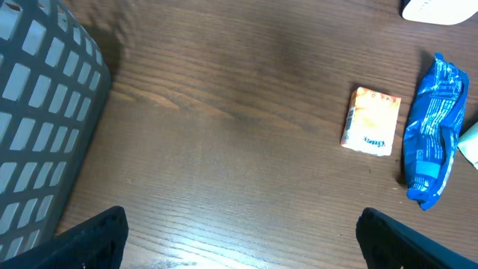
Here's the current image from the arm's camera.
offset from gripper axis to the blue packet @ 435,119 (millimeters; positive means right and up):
(244, -43)
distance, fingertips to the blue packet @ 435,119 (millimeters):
325
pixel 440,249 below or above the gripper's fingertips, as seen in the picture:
below
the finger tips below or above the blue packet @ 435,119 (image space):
below
